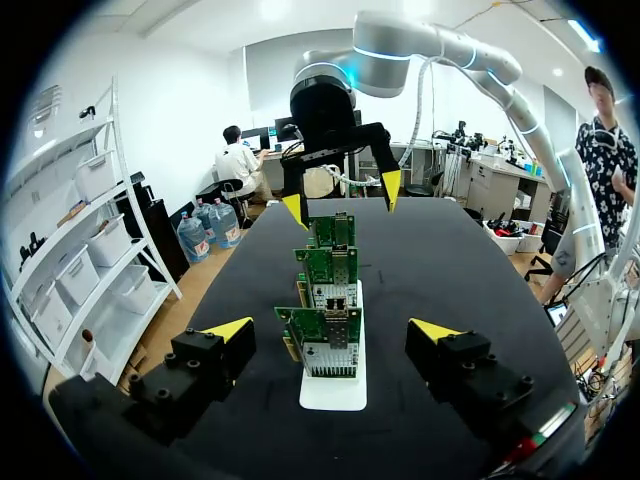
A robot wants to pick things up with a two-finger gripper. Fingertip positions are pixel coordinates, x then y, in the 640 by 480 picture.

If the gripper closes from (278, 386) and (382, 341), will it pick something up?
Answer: No

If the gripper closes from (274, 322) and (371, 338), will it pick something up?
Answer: Yes

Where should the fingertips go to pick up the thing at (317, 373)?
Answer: [[273, 331], [369, 324]]

